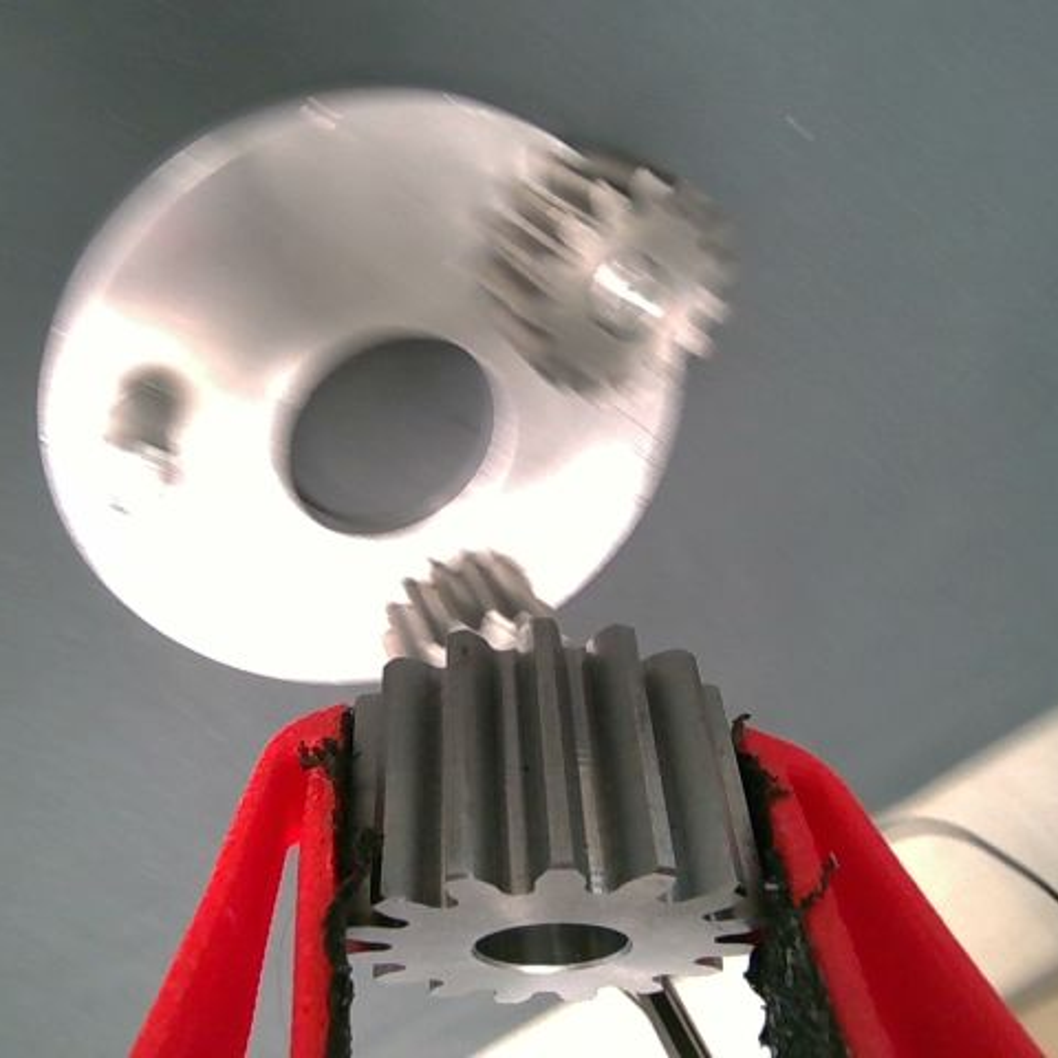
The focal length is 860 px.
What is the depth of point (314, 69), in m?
0.151
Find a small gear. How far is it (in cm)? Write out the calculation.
Pixel: (605, 276)
Opposite edges: (583, 390), (632, 164)
Size in pixels = √((632 - 583)² + (390 - 164)²) = 231 px
Physical size ≈ 4.1 cm
Distance = focal length × physical size / size in pixels = 860 × 4.1 / 231 = 15.3 cm
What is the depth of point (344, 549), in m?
0.204
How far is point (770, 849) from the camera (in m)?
0.078
